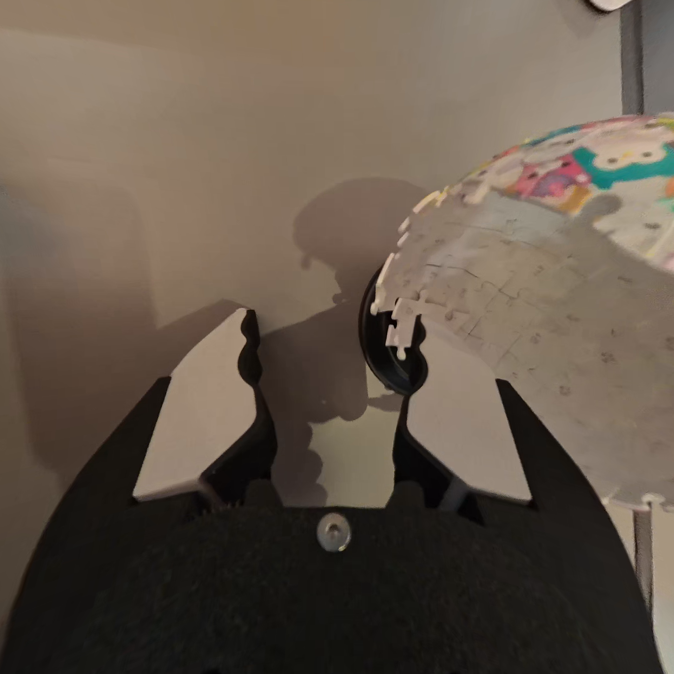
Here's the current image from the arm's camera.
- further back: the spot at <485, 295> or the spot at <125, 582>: The spot at <485, 295>.
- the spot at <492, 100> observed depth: 177 mm.
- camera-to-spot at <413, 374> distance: 105 mm.
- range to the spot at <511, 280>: 85 mm.
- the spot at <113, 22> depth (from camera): 117 mm.
